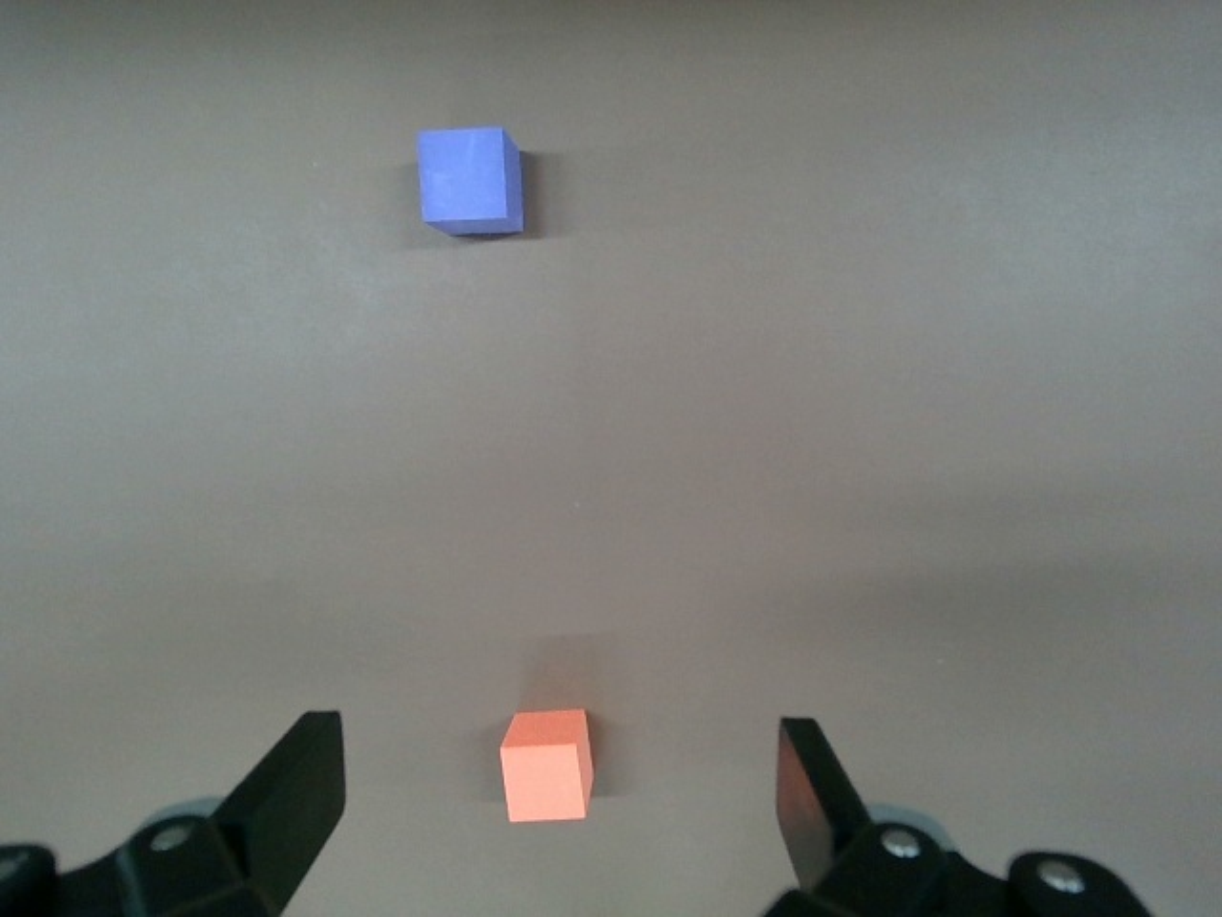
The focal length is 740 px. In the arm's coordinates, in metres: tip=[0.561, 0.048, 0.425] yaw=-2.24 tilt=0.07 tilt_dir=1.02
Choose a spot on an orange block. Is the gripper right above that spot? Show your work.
Orange block: at (545, 749)
Where the gripper would land: (637, 469)
Error right in the image ≈ -0.071 m
Error up in the image ≈ -0.210 m
Image right, in the arm's axes = (cos(yaw), sin(yaw)) = (cos(-2.24), sin(-2.24)) = (-0.620, -0.784)
Image up, in the arm's axes = (-sin(yaw), cos(yaw)) = (0.784, -0.620)
Move = error right · image right + error up · image up = -0.071 · (-0.620, -0.784) + (-0.210) · (0.784, -0.620) = (-0.121, 0.186) m
Goal = tip + move = (0.561, 0.048) + (-0.121, 0.186) = (0.440, 0.234) m
Distance to move = √((-0.121)² + 0.186²) = 0.222 m
Lined up (within 0.02 m)? 0.222 ≥ 0.02, so no
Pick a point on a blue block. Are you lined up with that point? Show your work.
Blue block: at (468, 163)
Where the gripper would land: (637, 469)
Error right in the image ≈ -0.110 m
Error up in the image ≈ 0.220 m
Image right, in the arm's axes = (cos(yaw), sin(yaw)) = (cos(-2.24), sin(-2.24)) = (-0.620, -0.784)
Image up, in the arm's axes = (-sin(yaw), cos(yaw)) = (0.784, -0.620)
Move = error right · image right + error up · image up = -0.110 · (-0.620, -0.784) + 0.220 · (0.784, -0.620) = (0.241, -0.050) m
Goal = tip + move = (0.561, 0.048) + (0.241, -0.050) = (0.802, -0.002) m
Distance to move = √(0.241² + (-0.050)²) = 0.246 m
Lined up (within 0.02 m)? 0.246 ≥ 0.02, so no
